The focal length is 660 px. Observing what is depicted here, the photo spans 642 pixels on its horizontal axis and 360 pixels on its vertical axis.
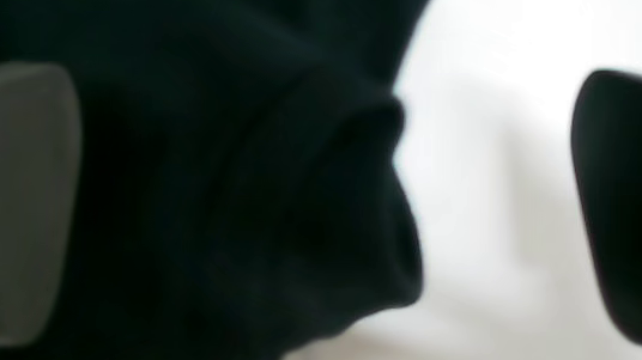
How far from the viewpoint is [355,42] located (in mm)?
185

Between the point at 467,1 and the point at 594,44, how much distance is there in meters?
0.034

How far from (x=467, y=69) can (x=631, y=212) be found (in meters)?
0.098

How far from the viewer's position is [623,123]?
83 millimetres

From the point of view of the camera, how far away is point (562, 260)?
0.162m

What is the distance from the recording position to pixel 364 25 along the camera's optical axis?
0.184 m

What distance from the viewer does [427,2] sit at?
177 millimetres

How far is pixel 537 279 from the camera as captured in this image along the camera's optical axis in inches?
6.45

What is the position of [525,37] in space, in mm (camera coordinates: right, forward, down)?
(52, 167, -37)

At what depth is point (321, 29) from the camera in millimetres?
190

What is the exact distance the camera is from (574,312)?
0.160 metres

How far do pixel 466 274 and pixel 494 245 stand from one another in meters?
0.010

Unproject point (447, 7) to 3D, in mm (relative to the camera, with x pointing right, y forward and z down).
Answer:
(34, 176, -47)

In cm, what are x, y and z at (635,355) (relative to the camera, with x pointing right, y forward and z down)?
(7.3, 15.4, 4.1)

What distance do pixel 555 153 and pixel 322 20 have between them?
7.5cm

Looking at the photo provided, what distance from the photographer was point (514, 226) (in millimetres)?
166
